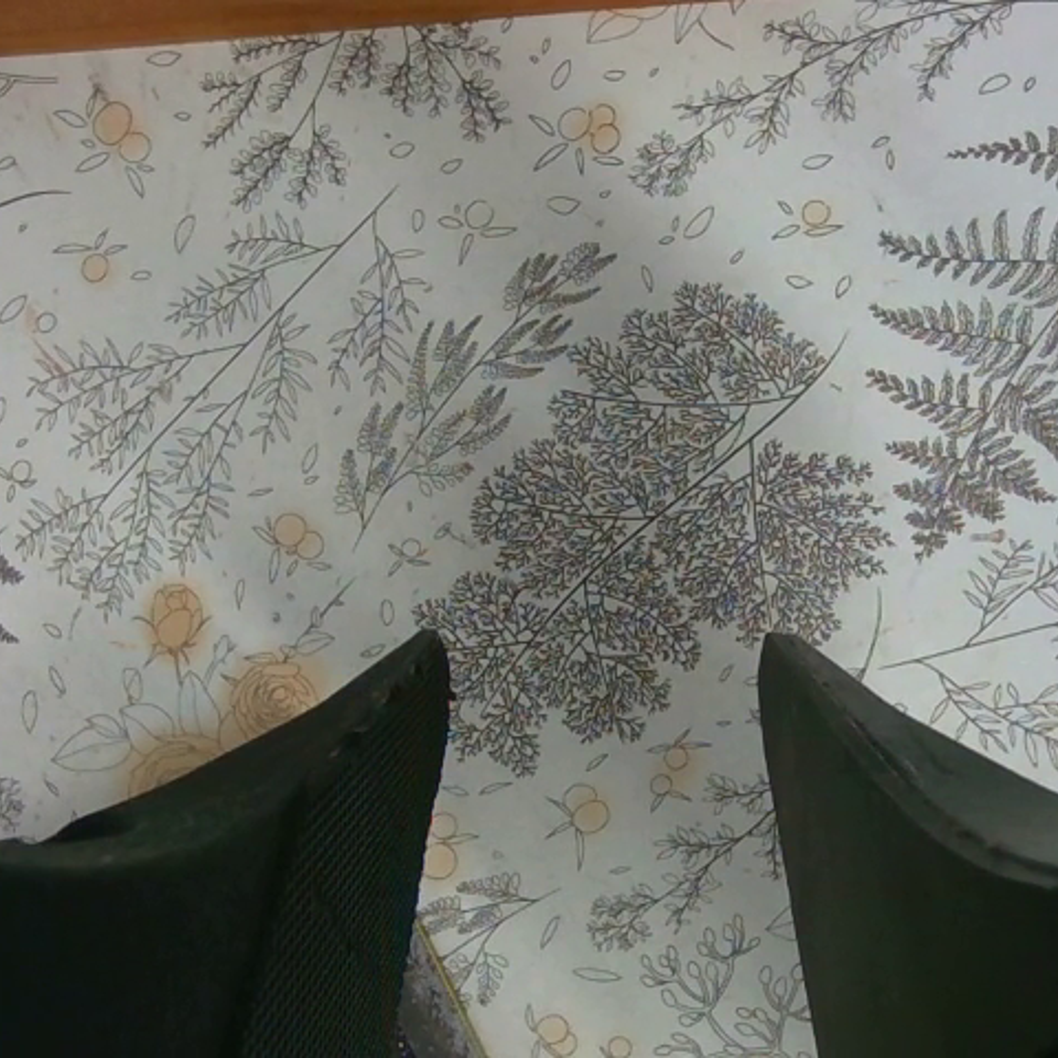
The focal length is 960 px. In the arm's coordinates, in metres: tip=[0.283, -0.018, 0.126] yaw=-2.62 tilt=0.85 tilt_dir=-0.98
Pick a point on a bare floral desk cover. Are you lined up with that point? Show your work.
Bare floral desk cover: at (915, 331)
Where the gripper would land if lowered straight down: (649, 591)
Error right in the image ≈ 0.074 m
Error up in the image ≈ 0.073 m
Image right, in the arm's axes = (cos(yaw), sin(yaw)) = (cos(-2.62), sin(-2.62)) = (-0.867, -0.498)
Image up, in the arm's axes = (-sin(yaw), cos(yaw)) = (0.498, -0.867)
Move = error right × image right + error up × image up = 0.074 × (-0.867, -0.498) + 0.073 × (0.498, -0.867) = (-0.028, -0.100) m
Target = tip + move = (0.283, -0.018) + (-0.028, -0.100) = (0.255, -0.118) m
Distance to move = √((-0.028)² + (-0.100)²) = 0.104 m
Lined up (within 0.02 m)? 0.104 ≥ 0.02, so no
